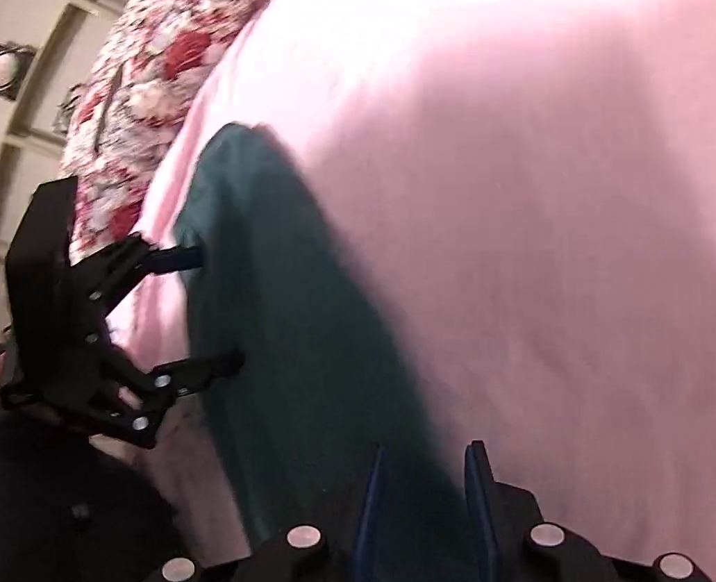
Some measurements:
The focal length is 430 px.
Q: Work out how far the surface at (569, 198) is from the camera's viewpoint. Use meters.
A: 0.125 m.
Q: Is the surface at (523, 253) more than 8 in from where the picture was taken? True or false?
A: False.
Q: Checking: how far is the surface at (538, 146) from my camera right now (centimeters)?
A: 13.9 cm.
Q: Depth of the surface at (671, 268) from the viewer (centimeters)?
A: 9.6 cm.
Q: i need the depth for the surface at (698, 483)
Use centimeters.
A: 7.5 cm.
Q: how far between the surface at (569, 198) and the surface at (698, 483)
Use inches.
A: 3.8 in.
